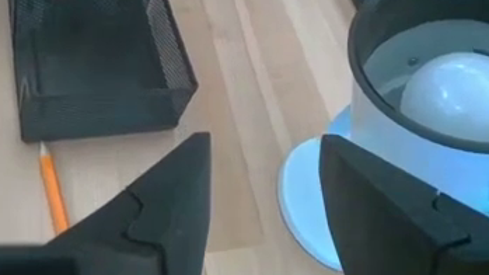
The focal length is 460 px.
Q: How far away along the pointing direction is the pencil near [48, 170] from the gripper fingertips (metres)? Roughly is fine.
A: Roughly 0.14 m.
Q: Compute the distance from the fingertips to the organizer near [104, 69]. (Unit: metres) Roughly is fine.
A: Roughly 0.25 m.
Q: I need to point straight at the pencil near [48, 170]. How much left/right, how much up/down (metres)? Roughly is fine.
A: Left: 0.12 m / down: 0.09 m.
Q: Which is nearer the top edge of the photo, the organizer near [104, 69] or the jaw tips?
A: The organizer near [104, 69].
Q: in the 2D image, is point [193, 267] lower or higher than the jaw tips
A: Lower.
